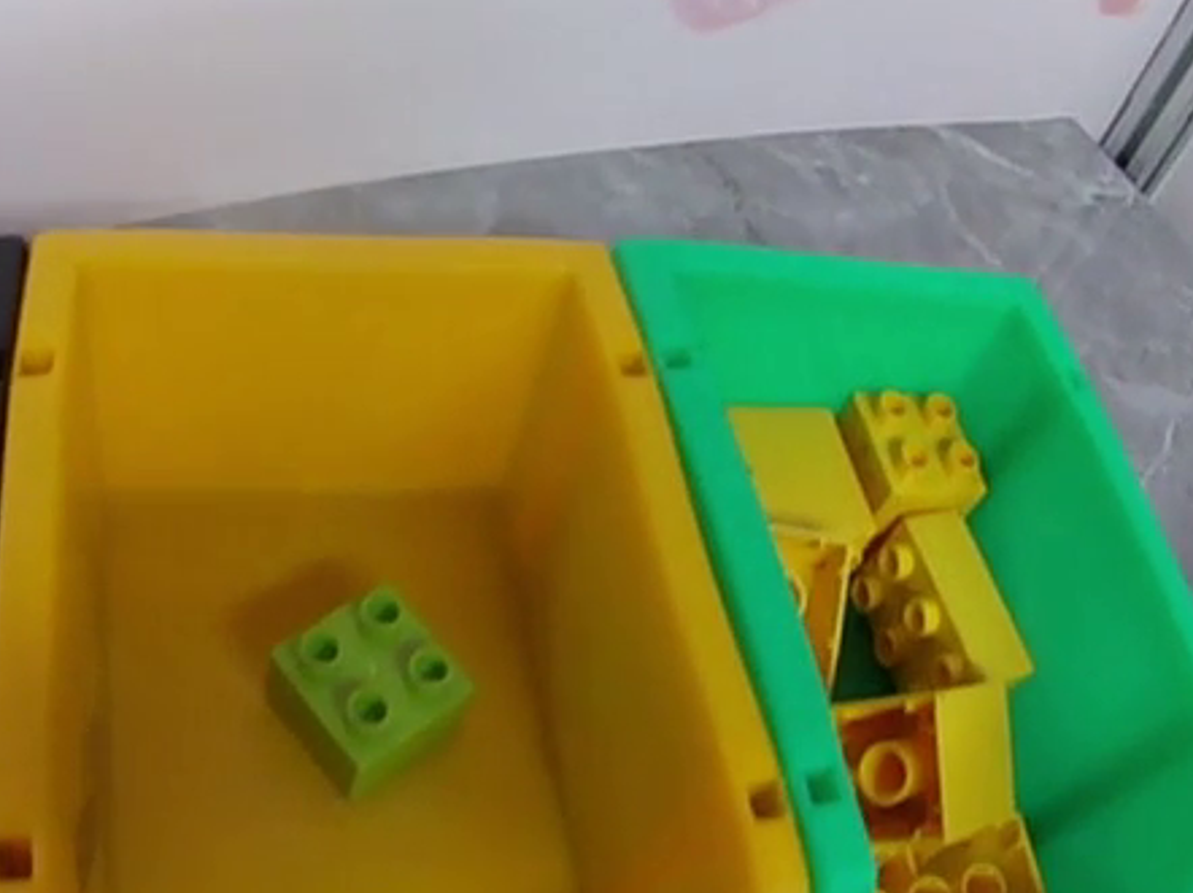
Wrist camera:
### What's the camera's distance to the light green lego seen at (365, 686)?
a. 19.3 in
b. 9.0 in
b

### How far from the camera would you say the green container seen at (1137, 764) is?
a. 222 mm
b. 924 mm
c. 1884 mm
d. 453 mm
a

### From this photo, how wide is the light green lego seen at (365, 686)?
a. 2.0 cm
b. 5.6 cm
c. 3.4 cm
c

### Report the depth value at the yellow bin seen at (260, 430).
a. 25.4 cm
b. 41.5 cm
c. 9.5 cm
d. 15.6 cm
a

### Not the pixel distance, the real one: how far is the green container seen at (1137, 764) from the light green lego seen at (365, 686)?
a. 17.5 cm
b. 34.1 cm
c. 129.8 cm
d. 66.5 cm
a

